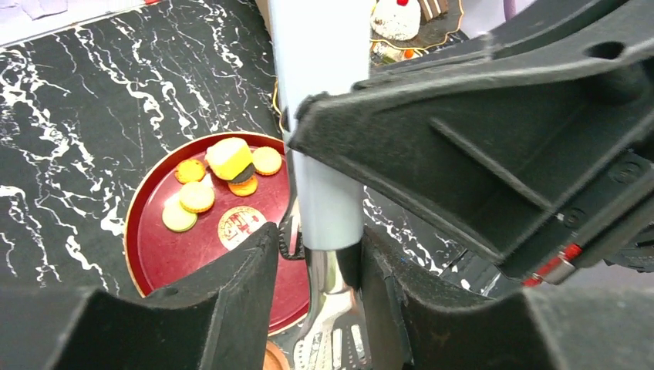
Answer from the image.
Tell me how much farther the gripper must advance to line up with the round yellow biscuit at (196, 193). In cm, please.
21.5 cm.

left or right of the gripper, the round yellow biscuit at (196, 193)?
Left.

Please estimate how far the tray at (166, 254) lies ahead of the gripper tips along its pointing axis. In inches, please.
5.3 in.

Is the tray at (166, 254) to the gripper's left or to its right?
Left.

